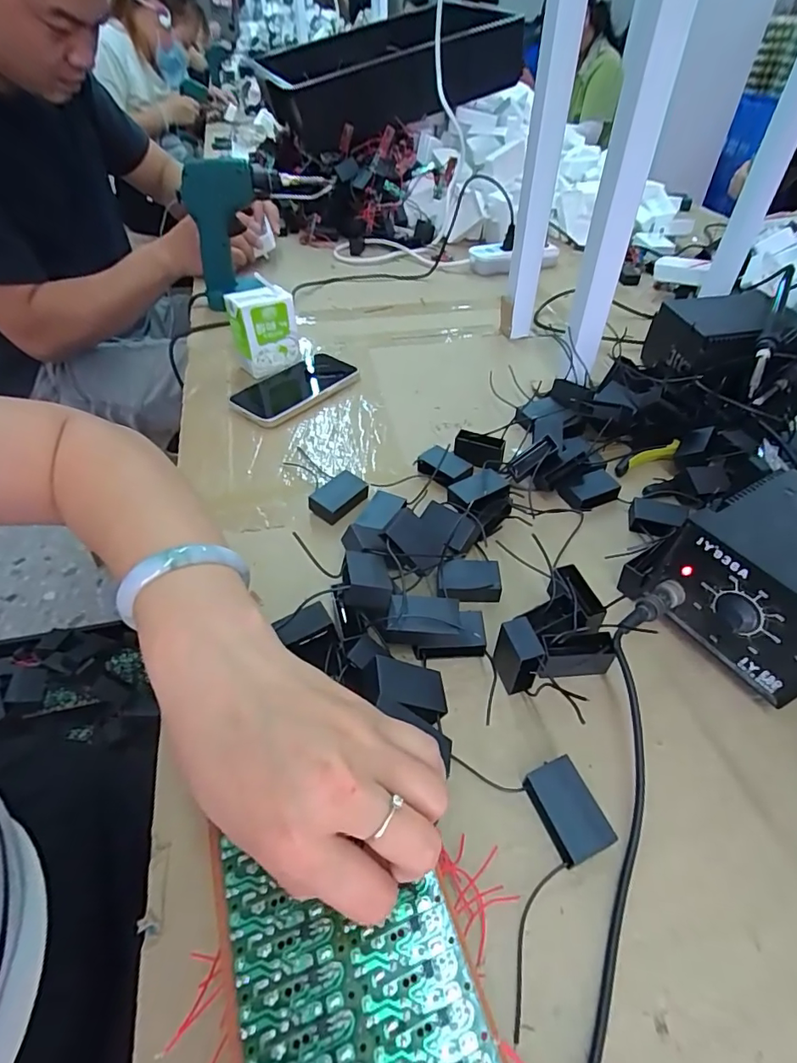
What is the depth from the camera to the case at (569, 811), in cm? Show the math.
Edge pixels: (540, 765), (594, 856)
Physical size across the line of sight ≈ 5.9 cm
Size in pixels = √((594 - 540)² + (856 - 765)²) = 106 px
Focal length ≈ 490 px
Distance = focal length × physical size / size in pixels = 490 × 5.9 / 106 = 27.3 cm
